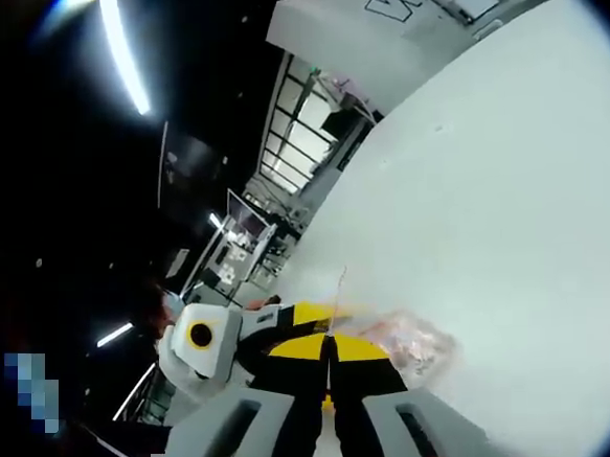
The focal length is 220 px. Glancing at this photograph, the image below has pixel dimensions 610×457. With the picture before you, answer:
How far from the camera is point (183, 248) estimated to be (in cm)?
495.8

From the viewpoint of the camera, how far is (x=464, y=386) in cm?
8.8

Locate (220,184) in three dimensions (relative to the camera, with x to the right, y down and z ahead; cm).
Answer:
(-35.4, -18.3, 85.7)

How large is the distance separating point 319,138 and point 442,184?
14.317 ft

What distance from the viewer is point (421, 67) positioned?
5.598 ft

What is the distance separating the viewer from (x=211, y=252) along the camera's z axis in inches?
206.41

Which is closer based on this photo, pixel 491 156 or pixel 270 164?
pixel 491 156

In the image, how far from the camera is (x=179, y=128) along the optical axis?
722mm

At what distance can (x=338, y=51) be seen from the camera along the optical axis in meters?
2.047

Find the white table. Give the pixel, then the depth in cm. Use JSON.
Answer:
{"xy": [498, 182], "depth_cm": 16.0}

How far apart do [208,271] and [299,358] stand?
4037mm

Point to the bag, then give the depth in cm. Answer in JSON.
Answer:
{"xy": [420, 343], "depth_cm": 15.1}

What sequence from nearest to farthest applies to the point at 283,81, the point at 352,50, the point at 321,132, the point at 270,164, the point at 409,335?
the point at 409,335
the point at 352,50
the point at 283,81
the point at 321,132
the point at 270,164

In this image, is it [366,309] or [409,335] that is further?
[366,309]

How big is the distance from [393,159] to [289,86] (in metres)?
3.936

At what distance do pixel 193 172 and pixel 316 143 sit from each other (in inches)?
155.53

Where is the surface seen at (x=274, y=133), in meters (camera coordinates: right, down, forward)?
(-0.736, -2.221, 4.781)

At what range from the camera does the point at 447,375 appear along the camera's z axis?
106 millimetres

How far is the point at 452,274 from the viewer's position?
16.5 centimetres
